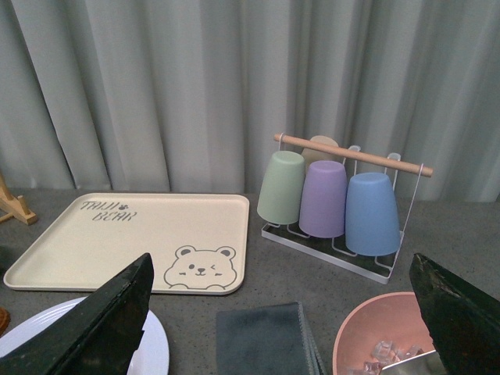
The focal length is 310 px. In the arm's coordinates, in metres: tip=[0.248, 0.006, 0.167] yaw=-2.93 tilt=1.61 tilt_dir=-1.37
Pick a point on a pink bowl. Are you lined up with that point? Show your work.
Pink bowl: at (389, 316)
Where the gripper would land if lowered vertically: below the image
Offset right in the image ≈ 0.139 m
Offset up in the image ≈ 0.158 m
Image right, in the arm's axes = (cos(yaw), sin(yaw)) = (cos(-2.93), sin(-2.93)) = (-0.978, -0.210)
Image up, in the arm's axes = (-sin(yaw), cos(yaw)) = (0.210, -0.978)
Move = offset right × image right + offset up × image up = 0.139 × (-0.978, -0.210) + 0.158 × (0.210, -0.978) = (-0.103, -0.184) m
Target = tip + move = (0.248, 0.006) + (-0.103, -0.184) = (0.145, -0.178) m
Length of the move = √((-0.103)² + (-0.184)²) = 0.211 m
Lined up (within 0.02 m)? 0.211 ≥ 0.02, so no
